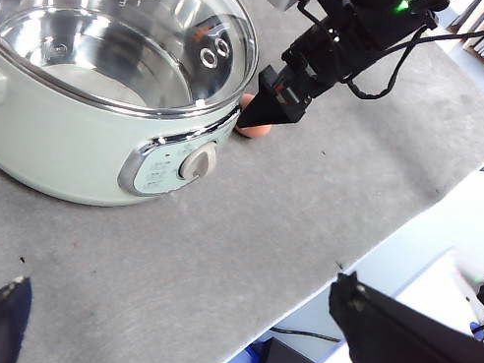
Pick the one farther from the gripper's fingertips: the egg or the knob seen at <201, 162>?
[1] the egg [2] the knob
[1] the egg
Could you check if the egg is to the left or right of the pot seen at <95, 77> in this image?
[1] left [2] right
[2] right
For the gripper to move toward the pot seen at <95, 77>, is the correct image-space direction up or down?
[1] down [2] up
[2] up
